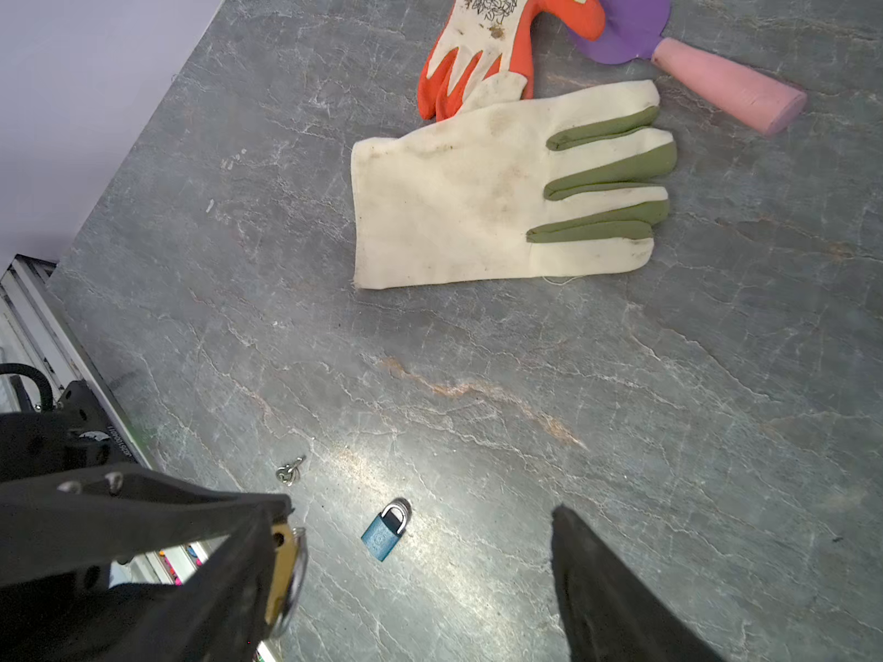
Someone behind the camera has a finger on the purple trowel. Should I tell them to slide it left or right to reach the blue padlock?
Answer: left
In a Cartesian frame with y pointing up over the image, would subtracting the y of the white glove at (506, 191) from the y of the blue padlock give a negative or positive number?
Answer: negative
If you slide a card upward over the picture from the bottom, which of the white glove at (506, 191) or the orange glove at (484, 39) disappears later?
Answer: the orange glove
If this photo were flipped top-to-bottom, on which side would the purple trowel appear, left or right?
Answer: right
